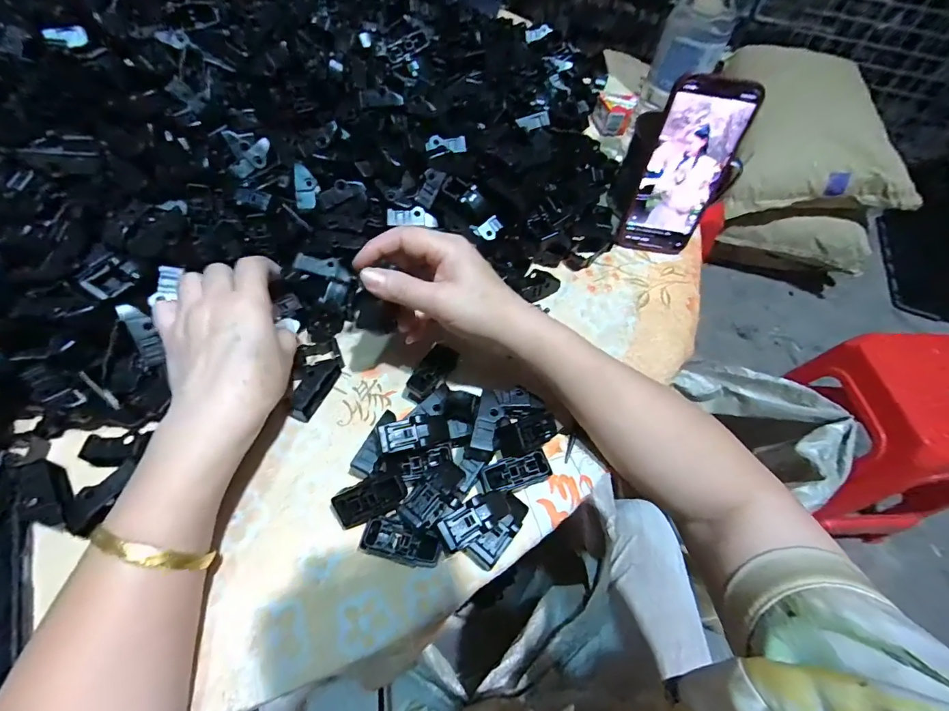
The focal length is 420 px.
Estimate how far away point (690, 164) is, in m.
0.393
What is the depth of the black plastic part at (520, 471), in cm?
30.1
